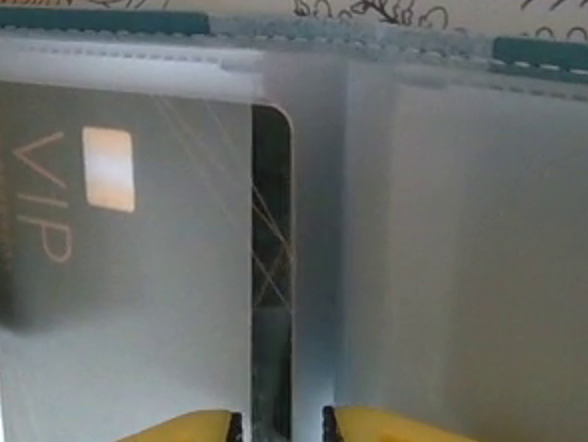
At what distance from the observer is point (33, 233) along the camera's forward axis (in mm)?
117

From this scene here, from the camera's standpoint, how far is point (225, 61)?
0.090 m

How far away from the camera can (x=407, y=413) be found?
0.298 feet

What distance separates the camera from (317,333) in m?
0.095

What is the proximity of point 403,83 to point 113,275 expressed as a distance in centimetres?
5.0

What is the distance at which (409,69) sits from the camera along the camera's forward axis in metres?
0.084

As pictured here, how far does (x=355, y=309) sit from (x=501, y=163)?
2.5 centimetres

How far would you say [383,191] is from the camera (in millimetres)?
86

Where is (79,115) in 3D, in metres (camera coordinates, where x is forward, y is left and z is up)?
(0.105, 0.029, 0.014)

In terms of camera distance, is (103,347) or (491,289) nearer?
(491,289)

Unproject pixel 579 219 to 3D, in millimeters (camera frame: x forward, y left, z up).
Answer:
(76, -27, 0)

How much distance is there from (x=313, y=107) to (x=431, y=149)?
0.014 meters

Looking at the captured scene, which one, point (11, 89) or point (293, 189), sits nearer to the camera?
point (293, 189)

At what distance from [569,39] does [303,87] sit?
0.032 metres

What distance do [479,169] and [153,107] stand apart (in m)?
0.041

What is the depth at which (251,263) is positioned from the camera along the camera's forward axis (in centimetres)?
9.6

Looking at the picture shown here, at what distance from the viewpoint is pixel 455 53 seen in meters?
0.089

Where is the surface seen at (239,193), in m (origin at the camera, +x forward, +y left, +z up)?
(0.094, 0.007, 0.004)

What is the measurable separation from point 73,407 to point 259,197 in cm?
5.2

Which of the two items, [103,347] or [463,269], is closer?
[463,269]

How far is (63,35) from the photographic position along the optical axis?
10.9cm
